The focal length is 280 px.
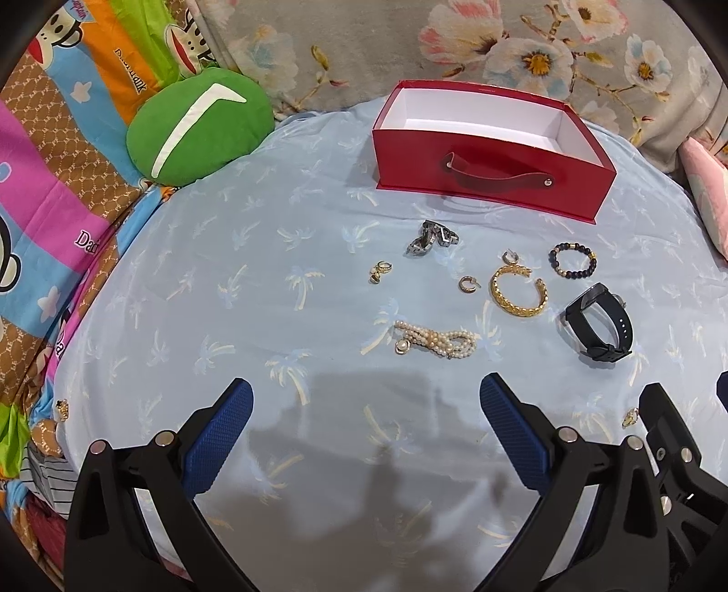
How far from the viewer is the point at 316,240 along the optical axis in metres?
0.321

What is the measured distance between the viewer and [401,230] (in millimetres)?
312

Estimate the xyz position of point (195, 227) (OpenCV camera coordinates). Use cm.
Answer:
(-27.2, -10.9, 38.4)

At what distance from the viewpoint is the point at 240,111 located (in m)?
0.501

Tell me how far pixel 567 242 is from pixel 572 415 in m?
0.213

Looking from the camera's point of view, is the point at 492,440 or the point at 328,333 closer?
the point at 492,440

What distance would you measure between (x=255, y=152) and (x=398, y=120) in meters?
0.328

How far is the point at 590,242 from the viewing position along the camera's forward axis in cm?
27.1

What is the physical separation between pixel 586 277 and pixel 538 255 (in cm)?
6.5

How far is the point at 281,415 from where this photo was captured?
0.204m

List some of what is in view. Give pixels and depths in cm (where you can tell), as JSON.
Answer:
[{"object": "gold bangle", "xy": [518, 292]}, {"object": "open red box", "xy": [491, 171], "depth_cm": 29.6}, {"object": "green round cushion", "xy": [198, 125], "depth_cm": 45.1}, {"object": "pearl strand", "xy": [434, 344]}, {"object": "colourful monkey-print blanket", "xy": [45, 182]}, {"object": "black watch", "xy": [599, 328], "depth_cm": 20.5}]

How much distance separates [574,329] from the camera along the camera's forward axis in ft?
0.657

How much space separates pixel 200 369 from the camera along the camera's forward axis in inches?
9.29

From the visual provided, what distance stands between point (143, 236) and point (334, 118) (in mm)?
468

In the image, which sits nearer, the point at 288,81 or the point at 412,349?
the point at 412,349

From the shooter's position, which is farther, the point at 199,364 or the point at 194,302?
the point at 194,302

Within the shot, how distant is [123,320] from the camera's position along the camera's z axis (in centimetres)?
28.8

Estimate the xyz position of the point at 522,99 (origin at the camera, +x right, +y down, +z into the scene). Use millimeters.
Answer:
(294, -366, 363)
